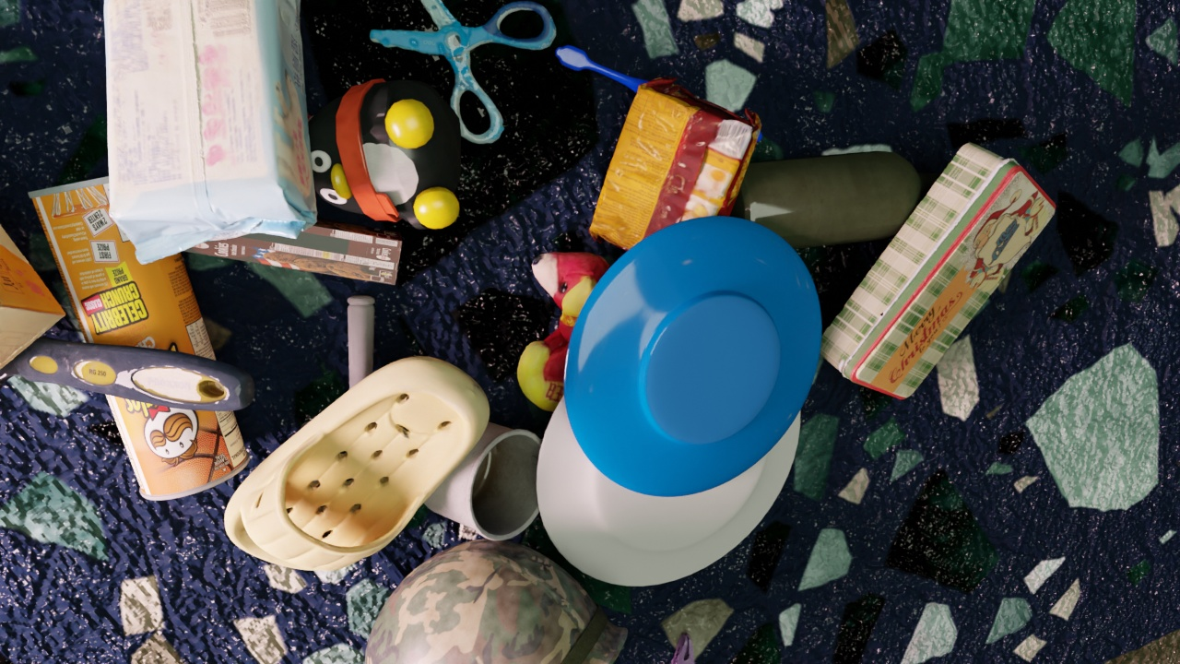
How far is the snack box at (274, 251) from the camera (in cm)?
60.0
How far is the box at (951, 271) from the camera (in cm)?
68.9
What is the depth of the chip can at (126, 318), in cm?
58.0
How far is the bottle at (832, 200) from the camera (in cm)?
68.0
